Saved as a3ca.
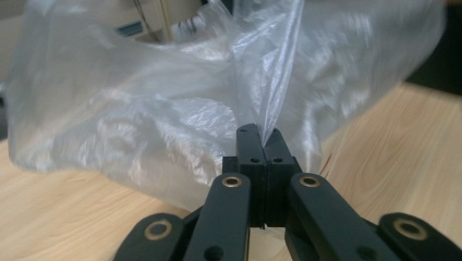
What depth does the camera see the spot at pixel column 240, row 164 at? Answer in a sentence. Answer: The estimated depth of the spot at pixel column 240, row 164 from the camera is 8.1 cm.
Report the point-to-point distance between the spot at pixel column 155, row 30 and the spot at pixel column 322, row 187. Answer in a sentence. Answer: The straight-line distance between the spot at pixel column 155, row 30 and the spot at pixel column 322, row 187 is 168.8 cm.
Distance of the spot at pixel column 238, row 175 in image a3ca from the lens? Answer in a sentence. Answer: In camera coordinates, the spot at pixel column 238, row 175 in image a3ca has a depth of 7.6 cm.
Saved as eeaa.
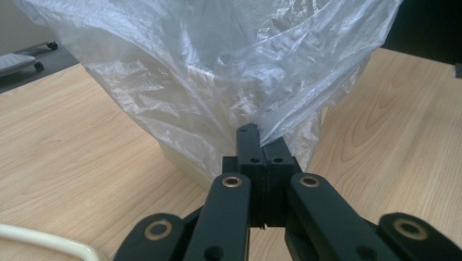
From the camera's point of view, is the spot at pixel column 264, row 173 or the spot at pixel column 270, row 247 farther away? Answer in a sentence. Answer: Of the spot at pixel column 270, row 247 and the spot at pixel column 264, row 173, the more distant from the viewpoint is the spot at pixel column 270, row 247.
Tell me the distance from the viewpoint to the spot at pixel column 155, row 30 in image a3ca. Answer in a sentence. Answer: The spot at pixel column 155, row 30 in image a3ca lies at roughly 153.1 cm from the camera.
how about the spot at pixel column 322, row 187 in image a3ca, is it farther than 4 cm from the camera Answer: Yes.
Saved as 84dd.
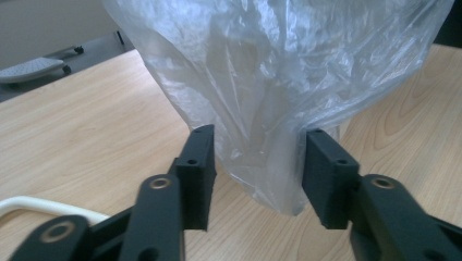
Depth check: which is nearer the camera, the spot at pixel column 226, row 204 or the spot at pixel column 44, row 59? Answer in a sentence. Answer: Of the spot at pixel column 226, row 204 and the spot at pixel column 44, row 59, nearest the camera position is the spot at pixel column 226, row 204.
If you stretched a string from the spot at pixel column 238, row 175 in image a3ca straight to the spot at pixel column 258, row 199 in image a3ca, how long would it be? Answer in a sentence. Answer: The real-world distance between the spot at pixel column 238, row 175 in image a3ca and the spot at pixel column 258, row 199 in image a3ca is approximately 1.3 cm.
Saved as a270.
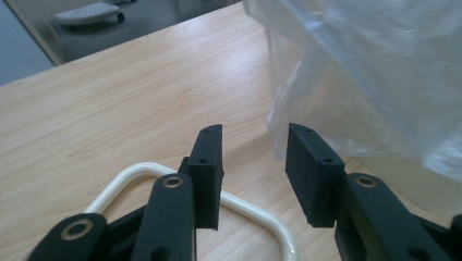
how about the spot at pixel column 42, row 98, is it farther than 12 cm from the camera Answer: Yes.
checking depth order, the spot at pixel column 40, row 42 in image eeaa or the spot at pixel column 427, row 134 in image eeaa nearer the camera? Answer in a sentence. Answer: Depth-wise, of the spot at pixel column 40, row 42 in image eeaa and the spot at pixel column 427, row 134 in image eeaa, the nearer is the spot at pixel column 427, row 134 in image eeaa.
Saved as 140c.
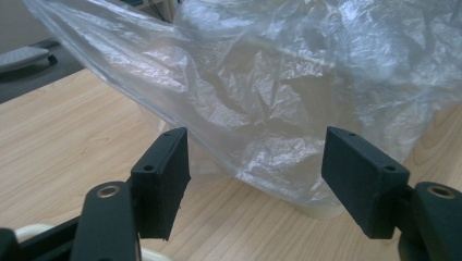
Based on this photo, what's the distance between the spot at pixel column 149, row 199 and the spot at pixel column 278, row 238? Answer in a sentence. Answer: Measured in 3D, the distance from the spot at pixel column 149, row 199 to the spot at pixel column 278, row 238 is 15.2 cm.
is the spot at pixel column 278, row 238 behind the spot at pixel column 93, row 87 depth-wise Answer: No.
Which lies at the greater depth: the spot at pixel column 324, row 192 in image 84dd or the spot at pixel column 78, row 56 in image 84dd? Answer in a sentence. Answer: Between the spot at pixel column 324, row 192 in image 84dd and the spot at pixel column 78, row 56 in image 84dd, the one lying at greater depth is the spot at pixel column 78, row 56 in image 84dd.
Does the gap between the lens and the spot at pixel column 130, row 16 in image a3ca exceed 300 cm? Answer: No.
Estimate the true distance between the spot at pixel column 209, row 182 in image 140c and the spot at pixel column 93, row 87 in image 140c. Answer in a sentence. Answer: The vector from the spot at pixel column 209, row 182 in image 140c to the spot at pixel column 93, row 87 in image 140c has a length of 25.5 cm.
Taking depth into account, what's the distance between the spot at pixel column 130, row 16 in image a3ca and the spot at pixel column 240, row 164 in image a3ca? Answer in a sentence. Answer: The vector from the spot at pixel column 130, row 16 in image a3ca to the spot at pixel column 240, row 164 in image a3ca has a length of 158.0 cm.
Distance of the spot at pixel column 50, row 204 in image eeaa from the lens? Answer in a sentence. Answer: The spot at pixel column 50, row 204 in image eeaa is at a depth of 22.8 cm.
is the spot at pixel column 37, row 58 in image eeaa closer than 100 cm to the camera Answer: No.
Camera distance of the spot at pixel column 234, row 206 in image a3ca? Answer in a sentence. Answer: Along the camera's viewing axis, the spot at pixel column 234, row 206 in image a3ca is 6.2 cm out.
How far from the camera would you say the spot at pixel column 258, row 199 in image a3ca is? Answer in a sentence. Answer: The spot at pixel column 258, row 199 in image a3ca has a depth from the camera of 8.2 cm.
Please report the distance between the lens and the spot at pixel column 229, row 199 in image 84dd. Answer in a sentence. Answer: The range from the camera to the spot at pixel column 229, row 199 in image 84dd is 21.6 cm.
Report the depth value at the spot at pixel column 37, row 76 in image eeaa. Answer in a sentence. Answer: The camera's distance to the spot at pixel column 37, row 76 in image eeaa comes out to 154.3 cm.
